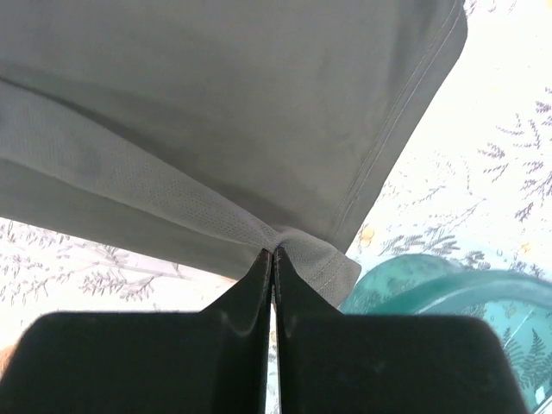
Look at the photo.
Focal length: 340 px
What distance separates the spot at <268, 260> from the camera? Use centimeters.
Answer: around 12.4 cm
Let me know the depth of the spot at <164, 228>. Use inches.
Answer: around 8.4 in
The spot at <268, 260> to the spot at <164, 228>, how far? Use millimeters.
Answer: around 114 mm
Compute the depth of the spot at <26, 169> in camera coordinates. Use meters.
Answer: around 0.187 m
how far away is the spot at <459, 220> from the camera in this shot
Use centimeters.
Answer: around 25.6 cm
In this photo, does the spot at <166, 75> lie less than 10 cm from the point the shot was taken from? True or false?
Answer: false
